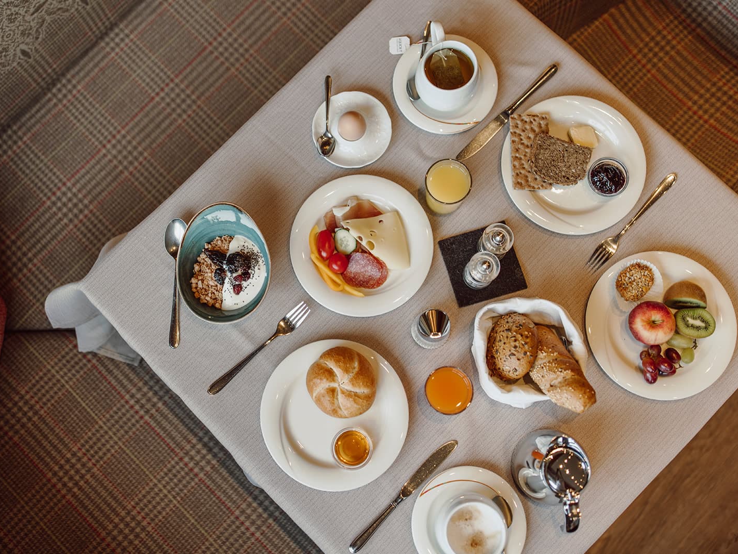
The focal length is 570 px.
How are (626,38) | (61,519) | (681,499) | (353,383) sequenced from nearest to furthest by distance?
(353,383) → (61,519) → (626,38) → (681,499)

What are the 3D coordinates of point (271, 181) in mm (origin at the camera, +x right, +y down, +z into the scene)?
(-204, -200, 1174)

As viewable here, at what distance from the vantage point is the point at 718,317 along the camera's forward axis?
3.91 feet

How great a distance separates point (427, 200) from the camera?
47.1 inches

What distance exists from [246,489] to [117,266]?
0.70 meters

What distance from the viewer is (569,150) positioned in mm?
1197

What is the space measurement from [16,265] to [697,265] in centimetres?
167

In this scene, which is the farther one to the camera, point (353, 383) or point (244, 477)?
point (244, 477)

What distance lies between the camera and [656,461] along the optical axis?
118cm

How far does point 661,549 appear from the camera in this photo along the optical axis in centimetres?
203

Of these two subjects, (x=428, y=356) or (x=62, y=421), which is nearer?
(x=428, y=356)

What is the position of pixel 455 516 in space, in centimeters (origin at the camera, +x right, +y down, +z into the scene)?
(16, 45, 109)

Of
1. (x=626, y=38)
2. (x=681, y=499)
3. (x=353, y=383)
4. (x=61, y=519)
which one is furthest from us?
(x=681, y=499)

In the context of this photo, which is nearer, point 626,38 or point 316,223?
point 316,223

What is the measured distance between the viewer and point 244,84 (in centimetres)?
163

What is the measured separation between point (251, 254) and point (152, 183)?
0.62m

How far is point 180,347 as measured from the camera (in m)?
1.12

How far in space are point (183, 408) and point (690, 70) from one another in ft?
5.49

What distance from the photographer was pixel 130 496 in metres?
1.43

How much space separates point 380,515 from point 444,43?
94 cm

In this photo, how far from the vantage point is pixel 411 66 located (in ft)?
3.93

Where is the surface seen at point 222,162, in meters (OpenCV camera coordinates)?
(-0.31, -0.24, 1.16)

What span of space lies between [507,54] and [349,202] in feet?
1.56
